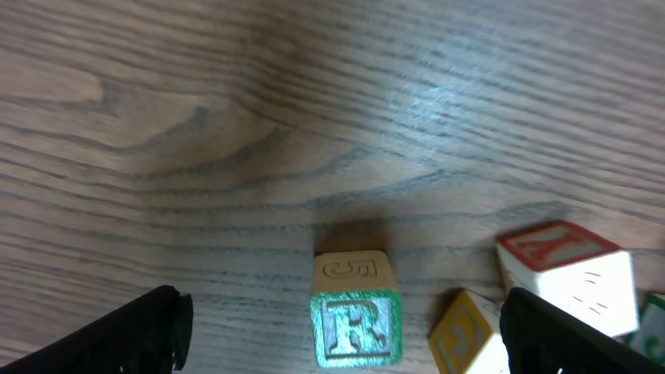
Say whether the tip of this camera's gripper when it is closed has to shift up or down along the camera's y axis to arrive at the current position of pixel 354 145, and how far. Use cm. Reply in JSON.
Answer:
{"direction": "up", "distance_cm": 5.0}

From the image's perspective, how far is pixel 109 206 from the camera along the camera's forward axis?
0.445 ft

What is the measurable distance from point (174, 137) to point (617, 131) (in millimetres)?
169

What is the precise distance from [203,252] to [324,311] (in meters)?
0.06

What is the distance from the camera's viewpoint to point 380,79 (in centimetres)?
12.4

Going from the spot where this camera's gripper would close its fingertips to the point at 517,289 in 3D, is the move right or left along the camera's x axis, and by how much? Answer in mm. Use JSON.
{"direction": "right", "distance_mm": 51}

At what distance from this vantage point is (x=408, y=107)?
0.13m

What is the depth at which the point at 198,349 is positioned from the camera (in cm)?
15.1

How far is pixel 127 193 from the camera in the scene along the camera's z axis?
13.4 centimetres

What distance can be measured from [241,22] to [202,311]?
118 mm

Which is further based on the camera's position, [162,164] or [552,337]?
[162,164]

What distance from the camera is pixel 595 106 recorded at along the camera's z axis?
125 mm

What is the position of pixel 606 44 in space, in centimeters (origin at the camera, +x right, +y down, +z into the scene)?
(9.8, -5.2, 12.0)

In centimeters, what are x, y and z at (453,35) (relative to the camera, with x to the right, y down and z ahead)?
(4.3, -5.4, 12.0)

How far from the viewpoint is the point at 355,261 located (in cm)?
13.0

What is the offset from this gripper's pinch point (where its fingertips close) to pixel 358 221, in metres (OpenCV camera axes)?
(0.011, -0.020, 0.041)

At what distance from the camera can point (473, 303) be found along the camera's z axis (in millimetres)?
132

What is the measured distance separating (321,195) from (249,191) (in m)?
0.03

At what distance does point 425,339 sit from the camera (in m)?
0.15

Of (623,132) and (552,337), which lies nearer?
(552,337)

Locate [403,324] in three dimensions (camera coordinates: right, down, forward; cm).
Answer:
(3.1, 6.0, 14.7)

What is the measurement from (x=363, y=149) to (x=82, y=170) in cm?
11.1

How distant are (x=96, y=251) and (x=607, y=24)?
215 mm

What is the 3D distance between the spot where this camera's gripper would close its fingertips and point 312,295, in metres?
0.02
